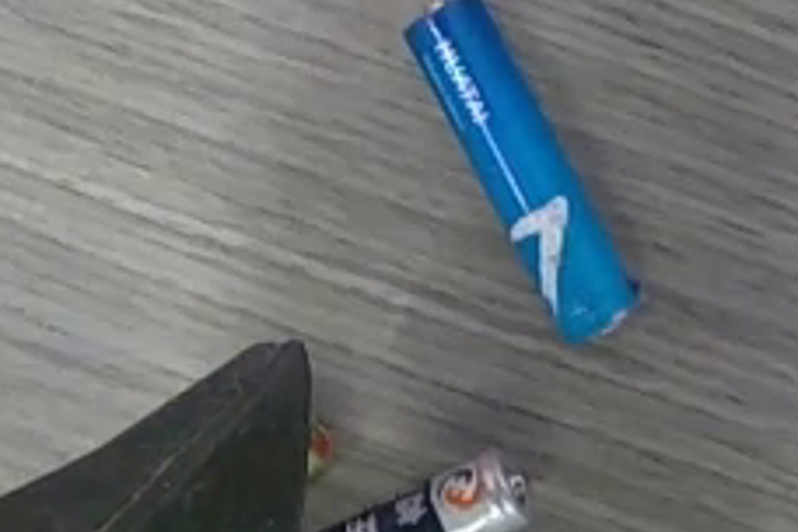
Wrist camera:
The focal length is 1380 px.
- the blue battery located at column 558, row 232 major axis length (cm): 4.2
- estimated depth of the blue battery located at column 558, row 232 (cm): 15.8
